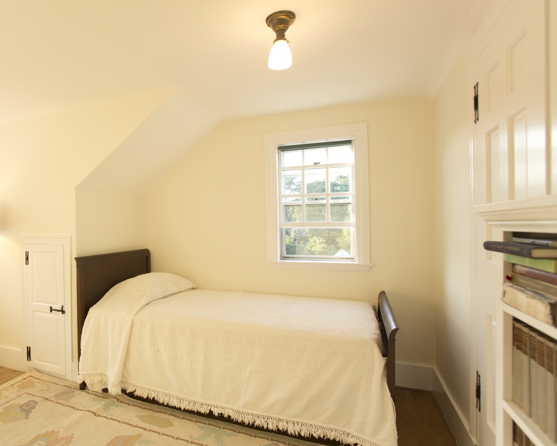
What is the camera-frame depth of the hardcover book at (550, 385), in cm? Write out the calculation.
Edge pixels: (550, 340), (552, 439)
True size across the line of sight ~ 24.1 cm
Apparent size = sqrt((552 - 550)**2 + (439 - 340)**2) = 99 px
Focal length ~ 270 px
Depth = focal length * true size / apparent size = 270 * 24.1 / 99 = 65.7 cm
